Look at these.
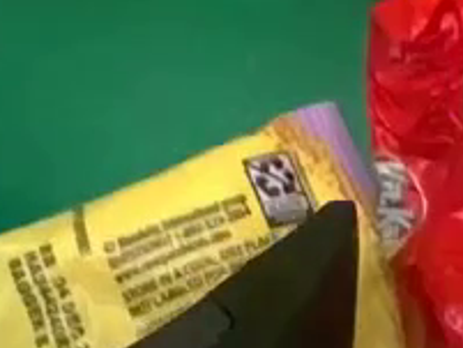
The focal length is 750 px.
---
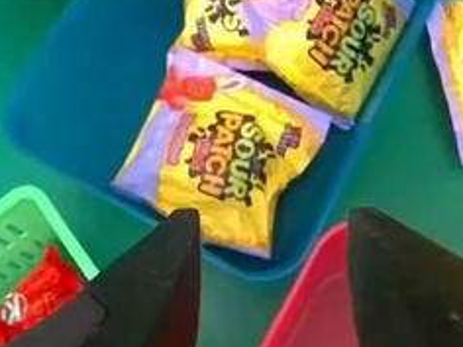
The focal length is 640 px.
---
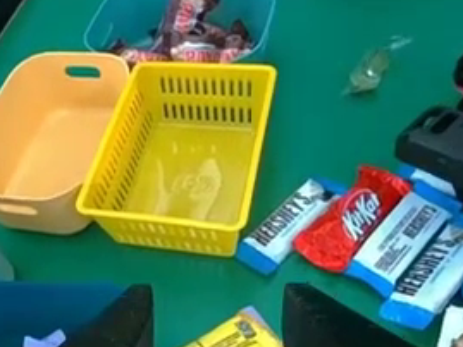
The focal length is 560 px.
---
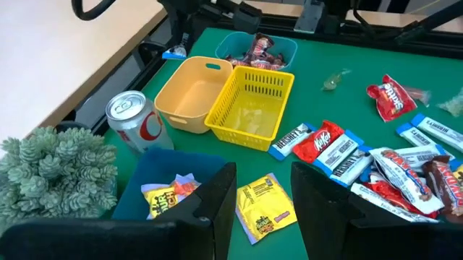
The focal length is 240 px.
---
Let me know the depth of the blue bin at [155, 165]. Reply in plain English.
From the lens, the blue bin at [155, 165] is about 13.8 inches away.

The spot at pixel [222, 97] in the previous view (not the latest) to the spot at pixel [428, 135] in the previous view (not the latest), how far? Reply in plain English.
Going straight from the spot at pixel [222, 97] in the previous view (not the latest) to the spot at pixel [428, 135] in the previous view (not the latest) covers 7.1 inches.

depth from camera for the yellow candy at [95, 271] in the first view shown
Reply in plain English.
The distance between the lens and the yellow candy at [95, 271] in the first view shown is 4.7 inches.

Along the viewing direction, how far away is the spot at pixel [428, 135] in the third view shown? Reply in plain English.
The spot at pixel [428, 135] in the third view shown is at a depth of 12.5 inches.

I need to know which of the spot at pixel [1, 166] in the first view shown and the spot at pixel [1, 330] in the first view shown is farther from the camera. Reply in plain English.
Given the spot at pixel [1, 166] in the first view shown and the spot at pixel [1, 330] in the first view shown, the farther one from the lens is the spot at pixel [1, 166] in the first view shown.

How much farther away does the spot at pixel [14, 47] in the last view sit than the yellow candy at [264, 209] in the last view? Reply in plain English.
The spot at pixel [14, 47] in the last view sits deeper in the scene than the yellow candy at [264, 209] in the last view, by 12.3 inches.

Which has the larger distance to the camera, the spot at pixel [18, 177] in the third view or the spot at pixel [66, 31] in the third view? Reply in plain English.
Comparing the spot at pixel [66, 31] in the third view and the spot at pixel [18, 177] in the third view, the more distant object is the spot at pixel [66, 31] in the third view.

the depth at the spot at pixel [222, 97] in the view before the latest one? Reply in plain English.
The depth of the spot at pixel [222, 97] in the view before the latest one is 17.9 inches.

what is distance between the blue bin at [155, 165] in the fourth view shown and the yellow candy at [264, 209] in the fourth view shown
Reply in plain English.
The distance from the blue bin at [155, 165] in the fourth view shown to the yellow candy at [264, 209] in the fourth view shown is 6.7 inches.

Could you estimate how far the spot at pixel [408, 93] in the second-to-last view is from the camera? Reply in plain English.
The spot at pixel [408, 93] in the second-to-last view is at a depth of 19.2 inches.

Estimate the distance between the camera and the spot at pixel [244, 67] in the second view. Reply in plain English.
The camera sees the spot at pixel [244, 67] in the second view at a depth of 11.5 inches.

